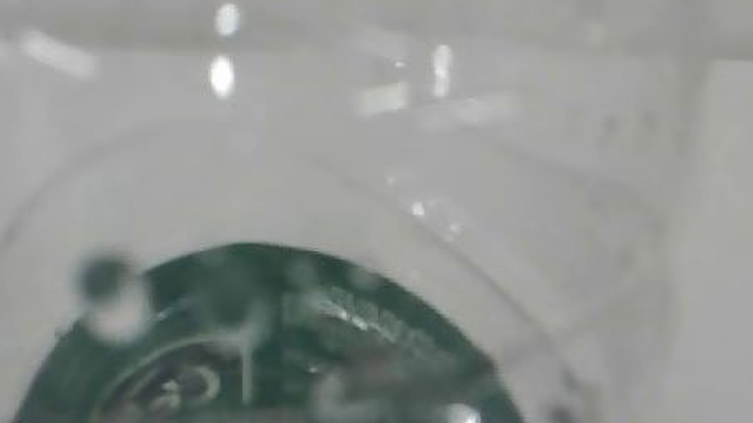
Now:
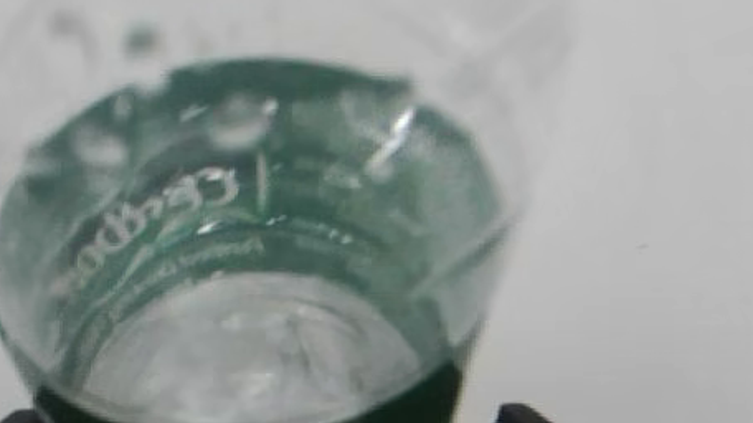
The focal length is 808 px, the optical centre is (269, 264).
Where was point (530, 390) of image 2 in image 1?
out of view
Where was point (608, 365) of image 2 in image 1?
out of view
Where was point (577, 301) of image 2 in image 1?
out of view
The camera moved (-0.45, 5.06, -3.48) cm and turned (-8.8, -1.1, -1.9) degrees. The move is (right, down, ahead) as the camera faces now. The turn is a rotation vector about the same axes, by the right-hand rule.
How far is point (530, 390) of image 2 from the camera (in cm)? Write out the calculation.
Same point in image 1: out of view, so can't triangulate
Depth: about 17.3 cm
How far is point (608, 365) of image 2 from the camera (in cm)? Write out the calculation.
Same point in image 1: out of view, so can't triangulate
Depth: about 17.7 cm
